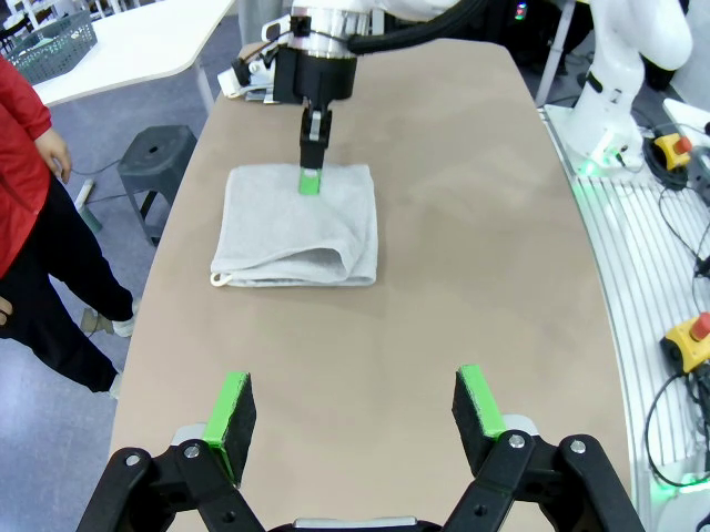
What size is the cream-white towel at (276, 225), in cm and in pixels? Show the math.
Physical size ≈ 19.9 cm
Endpoints: (221, 225), (376, 225)
Size in the image = 376 - 221 = 155 px
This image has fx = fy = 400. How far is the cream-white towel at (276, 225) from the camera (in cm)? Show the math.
Depth = focal length · physical size / size in the image = 400 · 19.9 / 155 = 51.4 cm
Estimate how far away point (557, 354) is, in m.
0.42
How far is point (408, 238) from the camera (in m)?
0.50
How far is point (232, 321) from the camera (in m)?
0.45
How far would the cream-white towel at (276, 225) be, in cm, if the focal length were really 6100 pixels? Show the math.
Depth = focal length · physical size / size in the image = 6100 · 19.9 / 155 = 783.2 cm
